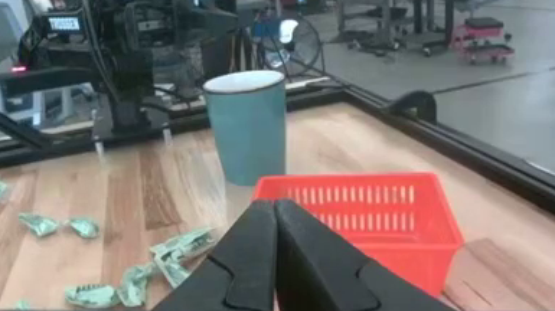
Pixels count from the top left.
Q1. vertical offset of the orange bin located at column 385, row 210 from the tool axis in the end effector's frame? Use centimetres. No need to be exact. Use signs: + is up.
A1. -14

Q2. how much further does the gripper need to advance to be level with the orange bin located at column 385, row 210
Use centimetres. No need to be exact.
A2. 25

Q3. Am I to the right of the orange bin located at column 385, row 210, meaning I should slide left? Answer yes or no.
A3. No

